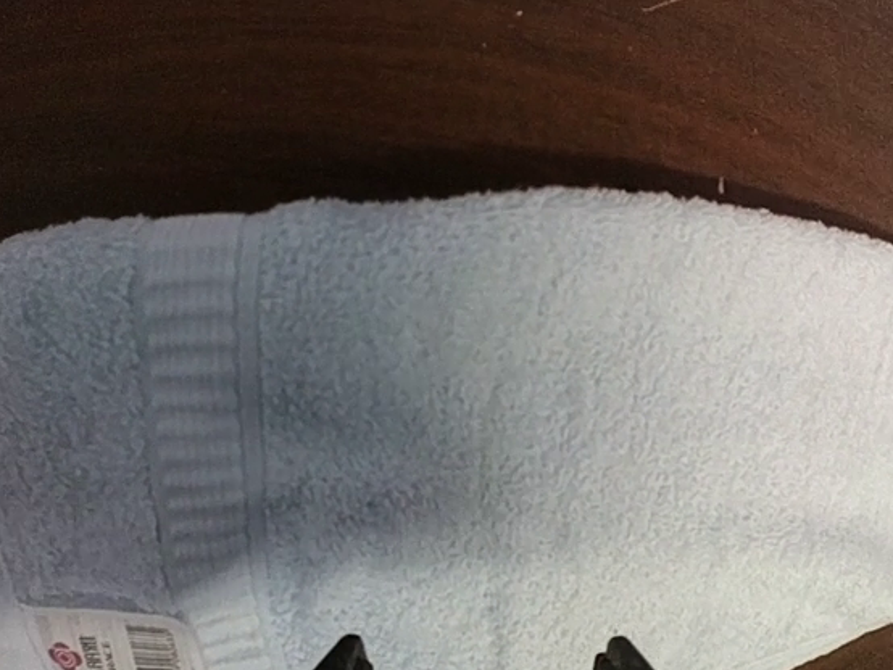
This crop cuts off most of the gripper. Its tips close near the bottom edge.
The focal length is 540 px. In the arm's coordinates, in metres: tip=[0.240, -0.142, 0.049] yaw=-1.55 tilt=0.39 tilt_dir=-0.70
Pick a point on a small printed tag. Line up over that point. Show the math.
Small printed tag: pixel (115, 657)
Spot straight below the gripper: (443, 576)
Offset right in the image ≈ -0.089 m
Offset up in the image ≈ -0.021 m
Image right, in the arm's axes = (cos(yaw), sin(yaw)) = (cos(-1.55), sin(-1.55)) = (0.021, -1.000)
Image up, in the arm's axes = (-sin(yaw), cos(yaw)) = (1.000, 0.021)
Move = offset right * image right + offset up * image up = -0.089 * (0.021, -1.000) + (-0.021) * (1.000, 0.021) = (-0.023, 0.089) m
Target = tip + move = (0.240, -0.142) + (-0.023, 0.089) = (0.217, -0.053) m
Length of the move = sqrt((-0.023)^2 + 0.089^2) = 0.092 m
Already lined up (within 0.02 m)? 0.092 >= 0.02, so no
